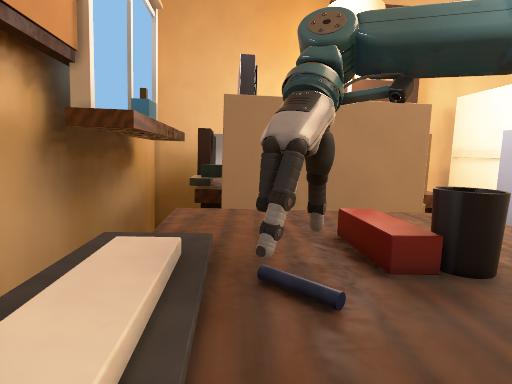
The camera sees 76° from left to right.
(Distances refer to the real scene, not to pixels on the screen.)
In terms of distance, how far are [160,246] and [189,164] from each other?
2.705m

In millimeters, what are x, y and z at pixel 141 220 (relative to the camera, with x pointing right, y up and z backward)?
(-888, -221, -2546)

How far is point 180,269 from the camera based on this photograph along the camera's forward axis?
31.8cm

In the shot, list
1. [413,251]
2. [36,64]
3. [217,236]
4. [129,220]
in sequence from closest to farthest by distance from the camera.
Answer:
[413,251], [217,236], [36,64], [129,220]

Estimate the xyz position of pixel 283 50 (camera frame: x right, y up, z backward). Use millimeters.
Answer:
(244, 1254, -2911)

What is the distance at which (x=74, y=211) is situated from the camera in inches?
56.52

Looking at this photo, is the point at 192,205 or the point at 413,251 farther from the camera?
the point at 192,205

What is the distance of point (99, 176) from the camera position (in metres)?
1.702

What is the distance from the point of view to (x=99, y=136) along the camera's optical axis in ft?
5.541

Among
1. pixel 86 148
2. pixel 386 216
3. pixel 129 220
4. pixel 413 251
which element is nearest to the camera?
pixel 413 251

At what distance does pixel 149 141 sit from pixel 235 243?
2.472m

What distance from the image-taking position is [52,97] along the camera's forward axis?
48.66 inches

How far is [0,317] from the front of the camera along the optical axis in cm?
21.8

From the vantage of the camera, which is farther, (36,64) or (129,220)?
(129,220)

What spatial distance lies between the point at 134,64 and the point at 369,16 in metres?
1.677

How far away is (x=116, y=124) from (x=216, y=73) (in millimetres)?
1982

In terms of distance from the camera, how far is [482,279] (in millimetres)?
361

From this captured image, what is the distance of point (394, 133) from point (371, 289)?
2.424ft

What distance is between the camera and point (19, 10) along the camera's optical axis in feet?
2.682

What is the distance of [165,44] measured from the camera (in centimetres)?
282.8

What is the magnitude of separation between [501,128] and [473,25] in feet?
8.817

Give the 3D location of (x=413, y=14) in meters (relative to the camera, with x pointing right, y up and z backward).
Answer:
(0.161, 0.182, -0.336)

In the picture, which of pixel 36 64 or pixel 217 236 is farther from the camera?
pixel 36 64
